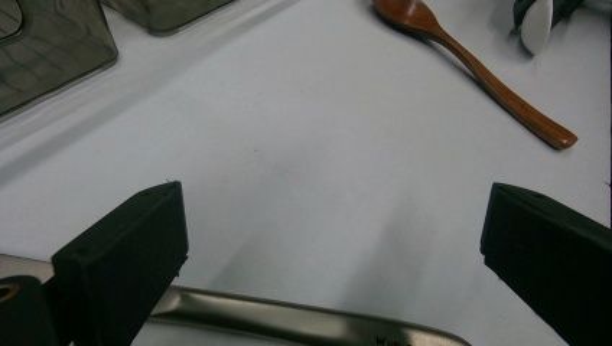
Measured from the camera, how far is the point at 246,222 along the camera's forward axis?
0.425 ft

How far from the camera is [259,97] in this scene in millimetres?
174

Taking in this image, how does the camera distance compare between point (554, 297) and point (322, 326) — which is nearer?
point (554, 297)

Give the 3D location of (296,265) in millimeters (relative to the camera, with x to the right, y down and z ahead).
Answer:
(-4, 36, 122)

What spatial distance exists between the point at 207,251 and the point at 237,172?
0.127 feet

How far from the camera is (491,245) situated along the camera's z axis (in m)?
0.084

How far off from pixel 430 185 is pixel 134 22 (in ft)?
0.659

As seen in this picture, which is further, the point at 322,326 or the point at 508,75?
the point at 508,75

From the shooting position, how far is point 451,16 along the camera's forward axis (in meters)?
0.265

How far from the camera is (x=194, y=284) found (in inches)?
4.44

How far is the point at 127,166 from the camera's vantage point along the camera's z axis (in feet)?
0.448

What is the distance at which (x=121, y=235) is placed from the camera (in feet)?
0.200

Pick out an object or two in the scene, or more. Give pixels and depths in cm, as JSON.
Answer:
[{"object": "metal utensil handle", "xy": [303, 320], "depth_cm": 10.7}]

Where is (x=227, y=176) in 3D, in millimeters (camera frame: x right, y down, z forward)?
(-35, 2, 141)

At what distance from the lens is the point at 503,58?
0.237m

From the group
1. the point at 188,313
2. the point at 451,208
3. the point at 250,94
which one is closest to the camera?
the point at 188,313

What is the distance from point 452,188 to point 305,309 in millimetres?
96

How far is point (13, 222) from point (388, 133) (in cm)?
16.9
